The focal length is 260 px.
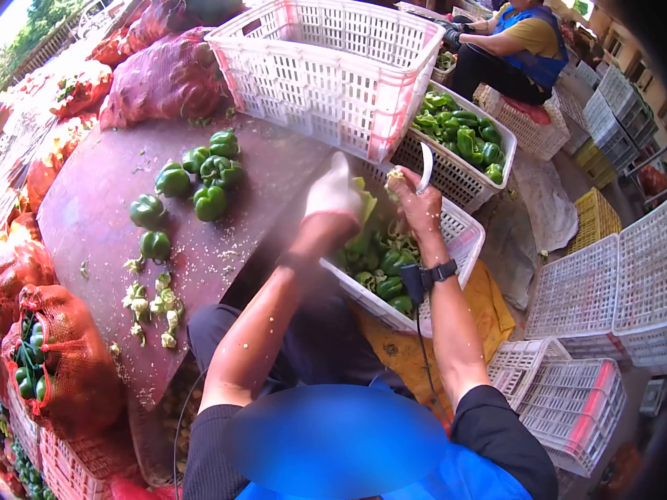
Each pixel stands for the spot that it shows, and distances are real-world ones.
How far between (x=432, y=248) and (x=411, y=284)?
70 mm

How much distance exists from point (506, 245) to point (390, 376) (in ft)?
2.67

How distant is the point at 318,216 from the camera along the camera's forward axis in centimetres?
35.0

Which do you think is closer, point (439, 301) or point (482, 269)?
point (439, 301)

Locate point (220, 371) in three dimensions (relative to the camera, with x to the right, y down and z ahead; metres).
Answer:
(-0.137, 0.150, 0.268)

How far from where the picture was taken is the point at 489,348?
762 millimetres

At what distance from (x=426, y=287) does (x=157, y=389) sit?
25.77 inches

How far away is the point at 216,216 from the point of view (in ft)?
1.77

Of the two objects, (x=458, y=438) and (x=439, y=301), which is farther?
(x=439, y=301)

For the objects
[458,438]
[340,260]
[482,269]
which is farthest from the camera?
[482,269]

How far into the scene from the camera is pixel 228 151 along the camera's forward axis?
0.59 m

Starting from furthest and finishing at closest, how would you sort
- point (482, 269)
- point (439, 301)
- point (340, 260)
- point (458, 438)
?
point (482, 269) → point (340, 260) → point (439, 301) → point (458, 438)

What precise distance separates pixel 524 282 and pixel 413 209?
2.703 feet

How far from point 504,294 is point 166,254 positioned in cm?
115.5

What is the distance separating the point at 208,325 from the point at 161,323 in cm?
22.3

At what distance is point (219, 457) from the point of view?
192mm

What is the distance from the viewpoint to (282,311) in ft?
1.04

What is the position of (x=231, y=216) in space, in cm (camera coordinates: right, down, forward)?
(-24.4, -8.3, 57.9)

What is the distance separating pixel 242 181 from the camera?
595 mm

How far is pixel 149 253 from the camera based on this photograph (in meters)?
0.49

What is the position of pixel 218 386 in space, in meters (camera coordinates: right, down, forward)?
(-0.137, 0.167, 0.257)

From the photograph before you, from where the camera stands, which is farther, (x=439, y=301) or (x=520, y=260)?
(x=520, y=260)

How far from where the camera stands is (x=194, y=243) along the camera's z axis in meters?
0.55
